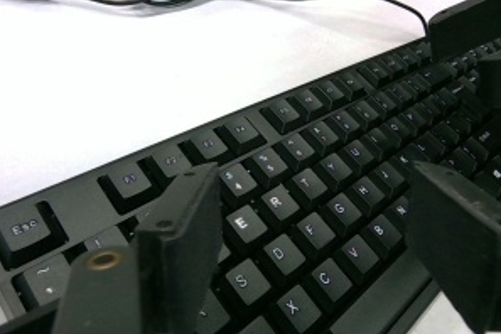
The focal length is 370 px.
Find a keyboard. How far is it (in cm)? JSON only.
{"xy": [323, 292], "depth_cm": 14.4}
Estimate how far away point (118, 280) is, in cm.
6.3
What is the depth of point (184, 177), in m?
0.094
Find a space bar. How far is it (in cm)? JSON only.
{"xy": [360, 328], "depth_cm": 14.0}
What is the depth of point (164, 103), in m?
0.205
